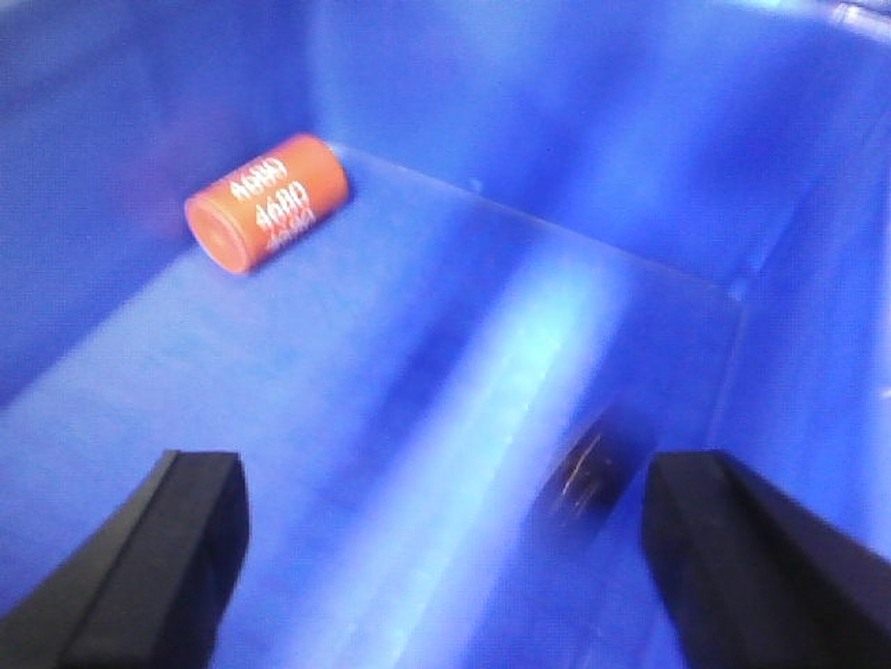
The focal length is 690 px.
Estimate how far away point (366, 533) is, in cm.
29.8
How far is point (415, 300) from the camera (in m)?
0.390
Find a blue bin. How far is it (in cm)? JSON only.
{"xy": [460, 127], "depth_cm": 41.5}
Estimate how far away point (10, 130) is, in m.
0.260
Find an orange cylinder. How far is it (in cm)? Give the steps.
Pixel: (263, 202)
Edge pixels: (201, 245), (341, 161)
Size in the image = √((341 - 201)² + (245 - 161)²) = 163 px
Actual size ≈ 8.9 cm
Distance from the camera = focal length · actual size / size in the image = 690 · 8.9 / 163 = 37.7 cm
